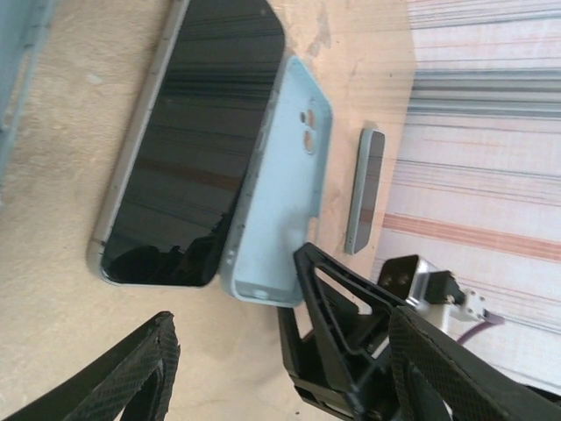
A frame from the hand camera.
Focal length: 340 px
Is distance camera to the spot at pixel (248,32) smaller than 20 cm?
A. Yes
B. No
A
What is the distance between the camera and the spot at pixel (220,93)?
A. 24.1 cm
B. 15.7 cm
B
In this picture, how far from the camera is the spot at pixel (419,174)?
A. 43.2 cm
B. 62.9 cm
B
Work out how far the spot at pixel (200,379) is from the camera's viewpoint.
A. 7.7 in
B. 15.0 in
A
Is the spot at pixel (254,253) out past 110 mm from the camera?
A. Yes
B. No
A
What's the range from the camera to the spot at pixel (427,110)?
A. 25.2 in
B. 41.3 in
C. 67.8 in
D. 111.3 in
A
